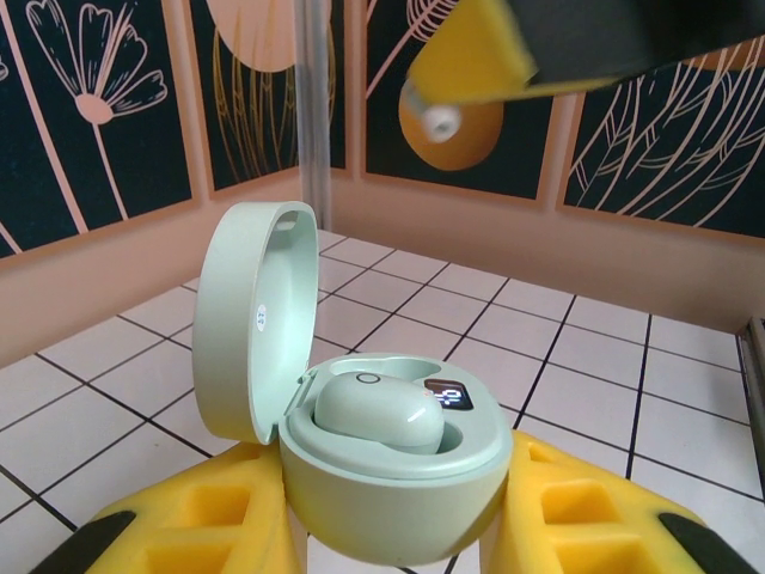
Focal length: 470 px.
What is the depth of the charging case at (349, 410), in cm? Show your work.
Real size ≈ 5.6 cm
Edges: (204, 261), (475, 540)
Size in pixels = sqrt((475 - 204)^2 + (540 - 261)^2) = 389 px
Depth = focal length * real size / size in pixels = 470 * 5.6 / 389 = 6.8 cm
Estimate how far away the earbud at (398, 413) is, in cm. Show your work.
Real size ≈ 2.0 cm
Edges: (319, 393), (443, 425)
Size in pixels = sqrt((443 - 319)^2 + (425 - 393)^2) = 128 px
Depth = focal length * real size / size in pixels = 470 * 2.0 / 128 = 7.3 cm
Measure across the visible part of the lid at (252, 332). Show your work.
Real size ≈ 3.6 cm
Edges: (240, 440), (268, 202)
Size in pixels = sqrt((268 - 240)^2 + (440 - 202)^2) = 240 px
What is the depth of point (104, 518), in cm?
6.0
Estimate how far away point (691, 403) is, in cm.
48.5
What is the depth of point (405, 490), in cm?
6.3
